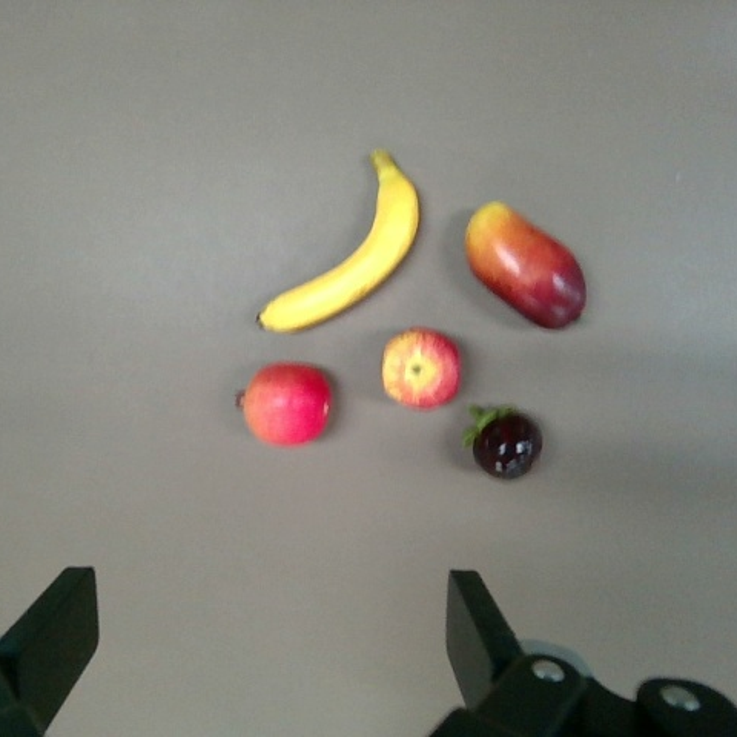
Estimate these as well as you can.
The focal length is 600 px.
> The apple at (421, 360), left of the hand or right of it? Use a full sentence.
Measured against the claw, the apple at (421, 360) lies right.
> Looking at the image, how far left or right of the fingertips is the dark purple round fruit at (504, 438) (cm)? Roughly is fine. Use a full sentence.
Compared with the fingertips, the dark purple round fruit at (504, 438) sits off to the side by 17 centimeters to the right.
> How far ahead along the tool axis is the apple at (421, 360) from the TCP (cm)? Roughly is fine. Use a full sentence.
To be level with the apple at (421, 360), the gripper must still advance 33 centimeters.
> Distance between end-effector fingertips and the banana at (306, 306) (cm)? Roughly is fine. Use a full sentence.
The gap between the jaw tips and the banana at (306, 306) is about 39 centimeters.
> What's the remaining forward stroke to the dark purple round fruit at (504, 438) (cm)? Roughly is fine. Use a full sentence.
In the gripper's forward direction, the gap from the tips to the dark purple round fruit at (504, 438) measures 34 centimeters.
> I want to point straight at the apple at (421, 360). In my camera view, up or down? Use a full sentence.
In image space, the end effector points at the apple at (421, 360) after moving up.
